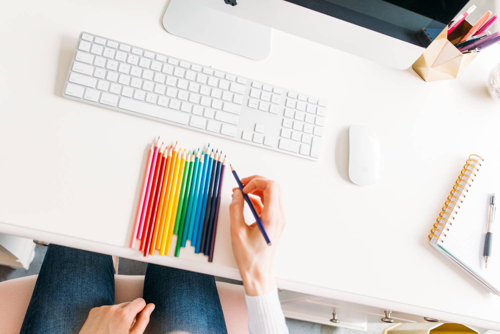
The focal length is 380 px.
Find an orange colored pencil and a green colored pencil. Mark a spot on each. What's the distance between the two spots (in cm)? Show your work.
Orange colored pencil: at (160, 202), depth ≈ 59.5 cm
Green colored pencil: at (184, 205), depth ≈ 60.2 cm
Gap in the image plane ≈ 3.7 cm
Depth gap = 60.2 - 59.5 = 0.7 cm
Straight-line distance = √(gap in the image plane² + depth gap²) = √(3.7² + 0.7²) = 3.8 cm
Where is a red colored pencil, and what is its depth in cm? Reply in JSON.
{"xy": [155, 203], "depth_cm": 59.3}
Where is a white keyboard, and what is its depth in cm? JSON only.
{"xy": [194, 97], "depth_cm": 64.8}
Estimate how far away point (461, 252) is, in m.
0.662
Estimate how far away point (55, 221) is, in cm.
56.8
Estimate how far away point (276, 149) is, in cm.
66.8
